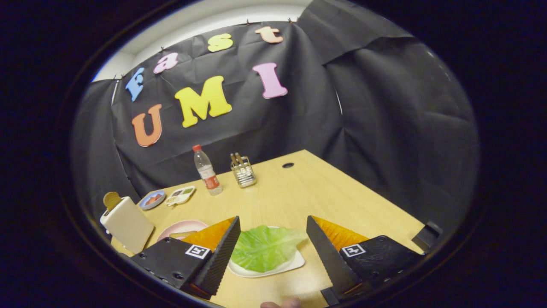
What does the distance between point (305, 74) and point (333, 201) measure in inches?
35.91

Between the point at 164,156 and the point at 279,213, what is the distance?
929 mm

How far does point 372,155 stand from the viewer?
0.694 m

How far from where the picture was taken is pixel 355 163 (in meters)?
0.861

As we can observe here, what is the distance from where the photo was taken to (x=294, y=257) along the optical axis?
0.166 meters

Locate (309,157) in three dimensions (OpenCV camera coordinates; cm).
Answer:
(15.5, 0.7, 65.7)

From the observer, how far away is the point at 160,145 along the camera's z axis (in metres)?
0.718

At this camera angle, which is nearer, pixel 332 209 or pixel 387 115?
pixel 332 209

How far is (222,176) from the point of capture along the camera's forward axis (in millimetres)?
679

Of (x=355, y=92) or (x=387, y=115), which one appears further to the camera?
(x=355, y=92)

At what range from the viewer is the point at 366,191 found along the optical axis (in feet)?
1.042

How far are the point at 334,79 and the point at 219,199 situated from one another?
1027 mm

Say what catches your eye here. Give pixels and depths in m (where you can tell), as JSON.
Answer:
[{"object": "wooden table", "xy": [324, 197], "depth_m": 0.354}, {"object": "water bottle", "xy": [206, 170]}, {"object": "white divided dish", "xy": [180, 195], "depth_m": 0.516}, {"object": "cream toaster", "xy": [127, 223]}, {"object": "white tray", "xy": [295, 263]}, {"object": "pink plate", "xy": [181, 227], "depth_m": 0.274}]

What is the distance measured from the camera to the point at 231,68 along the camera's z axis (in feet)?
2.379

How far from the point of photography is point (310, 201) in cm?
35.3

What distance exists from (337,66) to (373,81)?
295 mm

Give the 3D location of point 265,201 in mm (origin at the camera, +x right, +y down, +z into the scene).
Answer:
(-39, 159, 405)

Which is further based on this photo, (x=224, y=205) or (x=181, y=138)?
(x=181, y=138)
